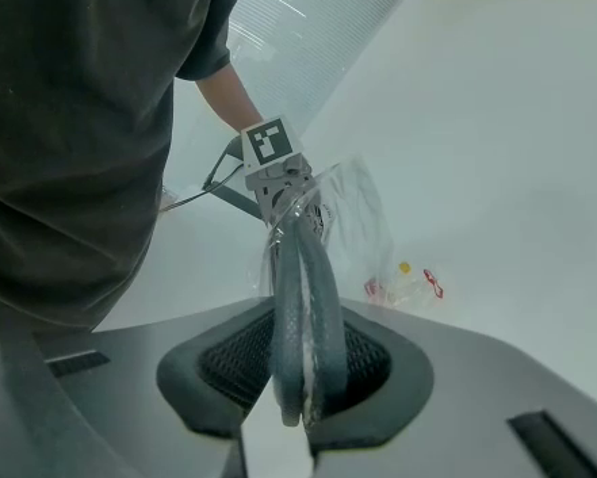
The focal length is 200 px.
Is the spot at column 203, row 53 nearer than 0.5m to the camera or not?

Yep.

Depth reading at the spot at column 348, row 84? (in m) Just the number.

1.010

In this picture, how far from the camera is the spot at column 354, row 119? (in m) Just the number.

0.890

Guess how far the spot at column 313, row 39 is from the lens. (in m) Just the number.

0.843

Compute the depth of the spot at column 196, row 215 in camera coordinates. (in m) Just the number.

0.519

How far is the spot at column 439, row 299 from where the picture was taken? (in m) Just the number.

0.394

